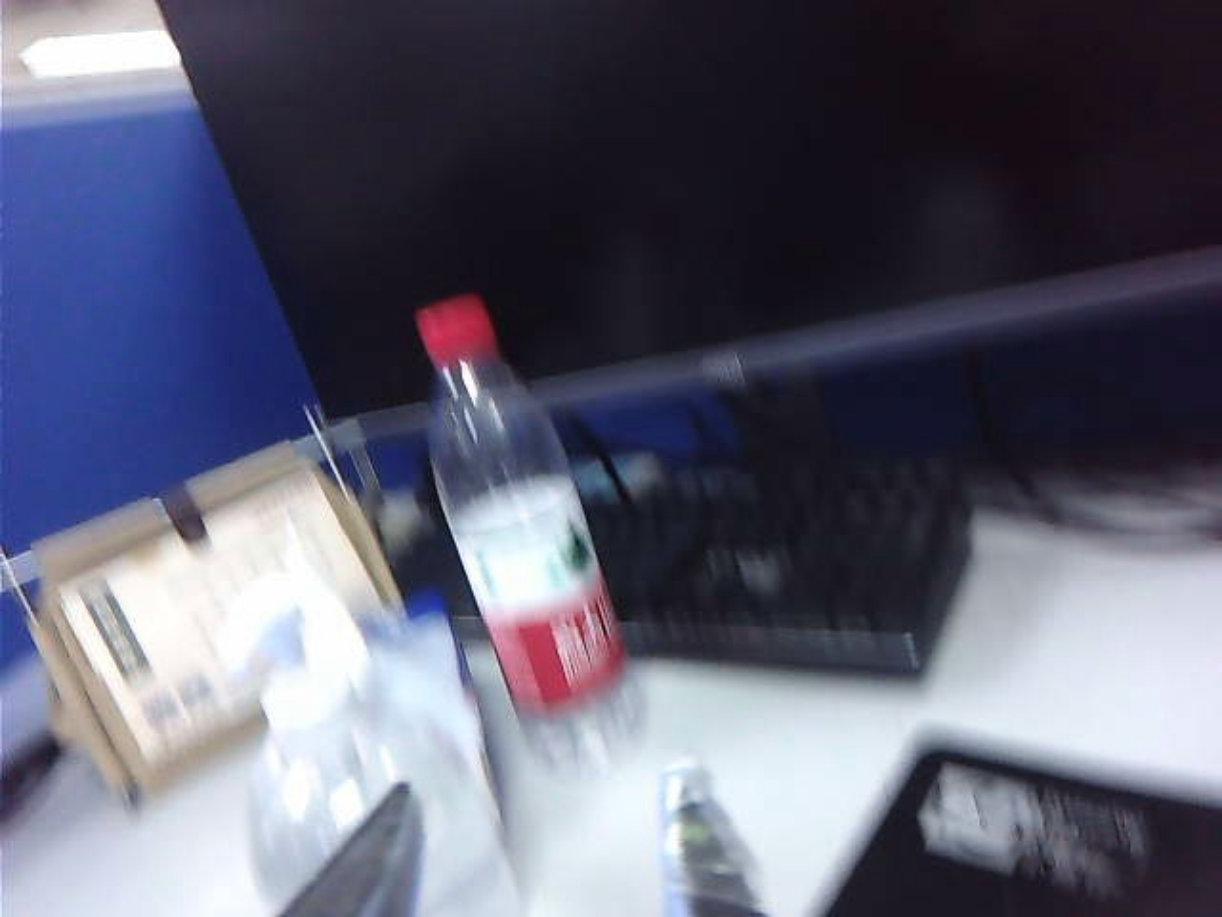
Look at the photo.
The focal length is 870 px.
the red-capped bottle broader than 0.1 metres
Yes or no?

No

I'm curious how long the red-capped bottle is. In metres, please. Tell me briefly.

0.237 metres.

Please identify which of the keyboard and the red-capped bottle is nearest the camera. Tell me briefly.

the red-capped bottle

